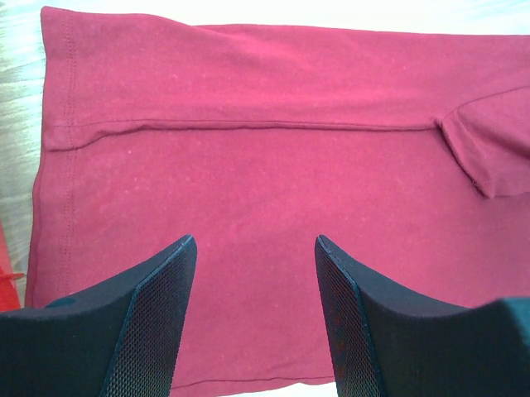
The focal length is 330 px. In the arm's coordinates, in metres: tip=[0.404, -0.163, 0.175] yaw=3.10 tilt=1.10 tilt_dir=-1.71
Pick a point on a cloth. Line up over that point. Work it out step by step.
Cloth: pixel (254, 140)
Spot straight below the gripper: (227, 259)
Gap right in the image ≈ 0.023 m
Gap up in the image ≈ 0.115 m
Image right, in the arm's axes = (cos(yaw), sin(yaw)) = (cos(3.10), sin(3.10)) = (-0.999, 0.042)
Image up, in the arm's axes = (-sin(yaw), cos(yaw)) = (-0.042, -0.999)
Move = gap right × image right + gap up × image up = 0.023 × (-0.999, 0.042) + 0.115 × (-0.042, -0.999) = (-0.028, -0.114) m
New position = tip + move = (0.404, -0.163) + (-0.028, -0.114) = (0.376, -0.277) m
Length of the move = √((-0.028)² + (-0.114)²) = 0.117 m
Already lined up (within 0.02 m)? 0.117 ≥ 0.02, so no
